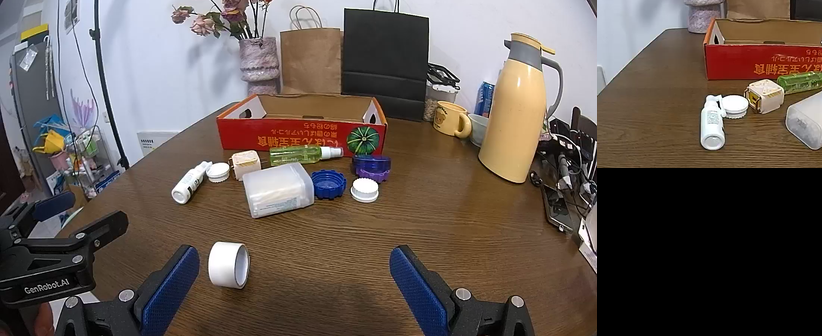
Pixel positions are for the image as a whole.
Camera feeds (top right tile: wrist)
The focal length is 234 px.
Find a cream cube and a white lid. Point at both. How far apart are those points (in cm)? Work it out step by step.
Cream cube: pixel (764, 96), depth: about 32.1 cm
White lid: pixel (734, 107), depth: about 32.6 cm
Difference in the image plane: about 4.4 cm
Depth difference = 32.6 - 32.1 = 0.5 cm
Total distance = sqrt(difference in the image plane^2 + depth difference^2) = sqrt(4.4^2 + 0.5^2) = 4.4 cm
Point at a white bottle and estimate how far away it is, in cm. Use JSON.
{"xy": [713, 123], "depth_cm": 27.9}
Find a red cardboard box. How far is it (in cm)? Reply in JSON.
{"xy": [778, 63], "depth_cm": 40.6}
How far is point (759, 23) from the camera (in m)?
0.58
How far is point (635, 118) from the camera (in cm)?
33.4
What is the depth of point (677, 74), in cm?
45.5
